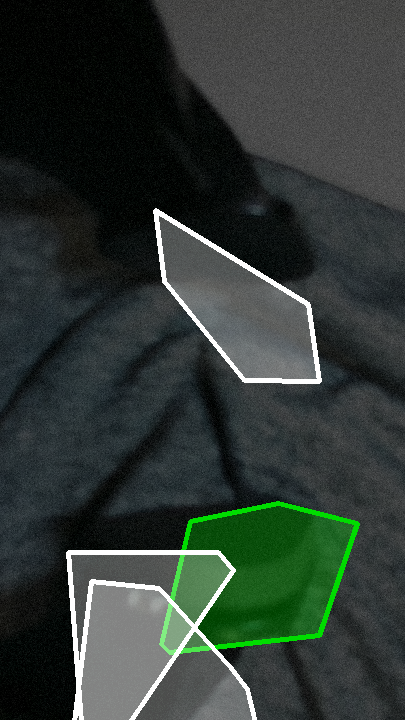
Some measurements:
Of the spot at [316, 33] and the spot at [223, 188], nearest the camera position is the spot at [223, 188].
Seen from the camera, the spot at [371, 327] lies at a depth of 0.122m.
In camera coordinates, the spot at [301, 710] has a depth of 0.093m.
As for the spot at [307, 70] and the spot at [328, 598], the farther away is the spot at [307, 70].
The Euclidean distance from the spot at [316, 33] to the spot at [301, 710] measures 0.209m.
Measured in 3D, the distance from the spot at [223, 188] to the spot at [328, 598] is 0.081m.
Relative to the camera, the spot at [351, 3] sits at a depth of 0.204m.
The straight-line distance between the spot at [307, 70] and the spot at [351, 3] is 0.049m.
